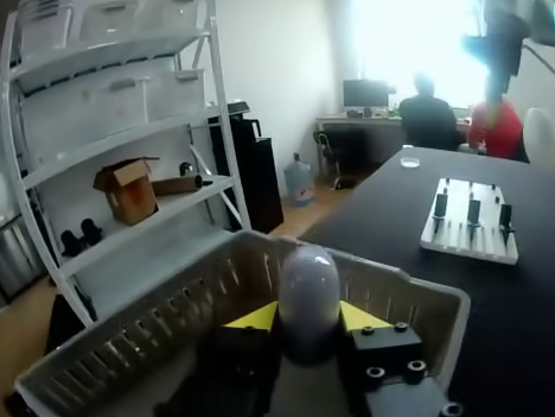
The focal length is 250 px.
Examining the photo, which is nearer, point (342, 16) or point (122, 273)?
point (122, 273)

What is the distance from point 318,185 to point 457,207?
2363 mm

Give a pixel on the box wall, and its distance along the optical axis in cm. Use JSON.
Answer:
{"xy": [191, 299], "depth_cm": 24.9}

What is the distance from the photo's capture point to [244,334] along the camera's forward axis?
8.1 centimetres

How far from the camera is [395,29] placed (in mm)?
2171

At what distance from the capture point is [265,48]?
2.01m

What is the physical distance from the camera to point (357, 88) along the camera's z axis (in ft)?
8.41

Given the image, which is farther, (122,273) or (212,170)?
(212,170)

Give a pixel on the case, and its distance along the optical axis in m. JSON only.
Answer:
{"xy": [308, 294], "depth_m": 0.090}

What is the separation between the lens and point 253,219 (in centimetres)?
185.0

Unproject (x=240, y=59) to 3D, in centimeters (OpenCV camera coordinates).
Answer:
(-35.4, -126.4, 186.1)

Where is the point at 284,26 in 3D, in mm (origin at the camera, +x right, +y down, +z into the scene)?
(6, -1877, 2093)

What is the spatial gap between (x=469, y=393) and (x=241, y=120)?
1869 millimetres

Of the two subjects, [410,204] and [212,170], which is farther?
[212,170]

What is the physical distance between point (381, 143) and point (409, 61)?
1.12 meters

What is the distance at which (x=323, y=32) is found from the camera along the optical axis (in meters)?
2.51

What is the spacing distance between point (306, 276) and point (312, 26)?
124.51 inches

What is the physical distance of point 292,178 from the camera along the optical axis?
2.21 meters

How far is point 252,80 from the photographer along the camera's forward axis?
2000 millimetres
